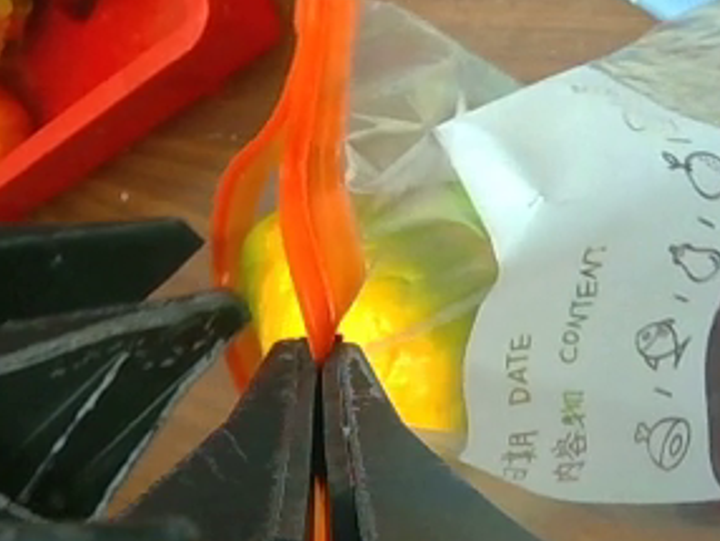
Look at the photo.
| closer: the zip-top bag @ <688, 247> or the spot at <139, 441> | The zip-top bag @ <688, 247>. |
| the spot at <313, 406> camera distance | 11.7 cm. |
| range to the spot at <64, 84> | 56.9 cm. |
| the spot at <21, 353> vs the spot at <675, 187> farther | The spot at <21, 353>. |
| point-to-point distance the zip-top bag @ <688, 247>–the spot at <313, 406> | 10.6 cm. |
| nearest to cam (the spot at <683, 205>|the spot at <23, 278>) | The spot at <683, 205>. |
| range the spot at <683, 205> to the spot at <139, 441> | 15.9 cm. |
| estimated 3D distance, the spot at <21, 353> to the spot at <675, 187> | 15.8 cm. |
